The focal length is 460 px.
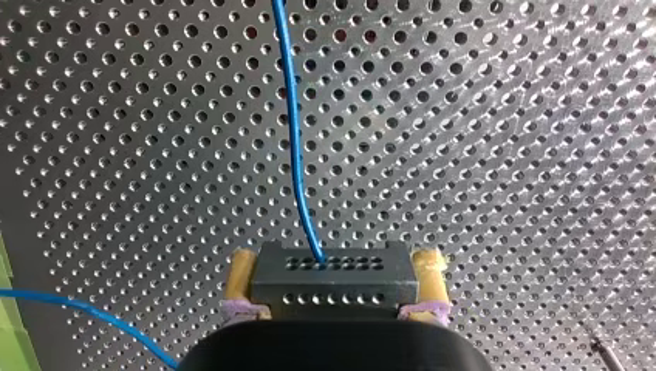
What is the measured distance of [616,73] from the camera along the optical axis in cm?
31.9

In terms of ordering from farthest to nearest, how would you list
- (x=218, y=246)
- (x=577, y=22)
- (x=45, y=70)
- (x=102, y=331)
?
(x=102, y=331) → (x=218, y=246) → (x=45, y=70) → (x=577, y=22)

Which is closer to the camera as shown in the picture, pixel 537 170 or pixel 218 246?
pixel 537 170

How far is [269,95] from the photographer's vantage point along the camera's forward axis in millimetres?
333

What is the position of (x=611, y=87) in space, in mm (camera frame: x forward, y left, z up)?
(326, -197, 78)

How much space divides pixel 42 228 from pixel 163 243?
10.1 cm

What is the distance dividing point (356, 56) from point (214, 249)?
0.202 metres

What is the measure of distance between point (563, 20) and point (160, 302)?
39.7 cm

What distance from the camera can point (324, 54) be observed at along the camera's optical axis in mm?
321

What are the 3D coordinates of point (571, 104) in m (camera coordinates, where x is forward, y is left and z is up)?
(0.331, -0.171, 0.067)

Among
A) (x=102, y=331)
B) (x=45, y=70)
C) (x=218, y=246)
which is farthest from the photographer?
(x=102, y=331)

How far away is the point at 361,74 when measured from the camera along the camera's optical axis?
1.065 feet

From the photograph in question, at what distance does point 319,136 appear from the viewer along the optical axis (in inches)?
13.72

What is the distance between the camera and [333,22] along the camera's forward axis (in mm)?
309

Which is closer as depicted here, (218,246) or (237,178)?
(237,178)

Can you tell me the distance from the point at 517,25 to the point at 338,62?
0.120m

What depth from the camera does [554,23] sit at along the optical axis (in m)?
0.305

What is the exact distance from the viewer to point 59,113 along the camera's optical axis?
0.345 metres

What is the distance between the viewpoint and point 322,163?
358mm

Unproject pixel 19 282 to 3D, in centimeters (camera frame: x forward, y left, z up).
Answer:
(42.5, 28.3, -7.6)

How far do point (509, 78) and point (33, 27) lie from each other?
32.7cm

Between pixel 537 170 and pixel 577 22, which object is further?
pixel 537 170

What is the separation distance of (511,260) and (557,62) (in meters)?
0.166
